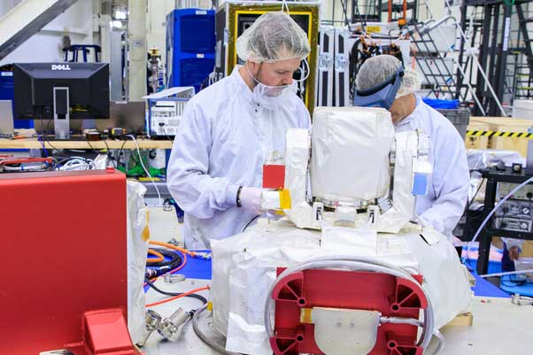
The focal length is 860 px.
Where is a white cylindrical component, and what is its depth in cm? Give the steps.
Pixel: (351, 153)
Endpoints: (344, 202), (356, 107)
Span in pixels = sqrt((356 - 344)**2 + (202 - 107)**2) = 96 px
Physical span ~ 27.8 cm
Depth = focal length * physical span / span in pixels = 860 * 27.8 / 96 = 249.0 cm
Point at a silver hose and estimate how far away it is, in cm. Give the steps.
Pixel: (352, 266)
Endpoints: (280, 275), (427, 295)
Span in pixels = sqrt((427 - 280)**2 + (295 - 275)**2) = 148 px
Physical span ~ 39.7 cm
Depth = focal length * physical span / span in pixels = 860 * 39.7 / 148 = 230.7 cm
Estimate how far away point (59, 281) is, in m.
2.302
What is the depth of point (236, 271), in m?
2.434
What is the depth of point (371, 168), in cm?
249.9
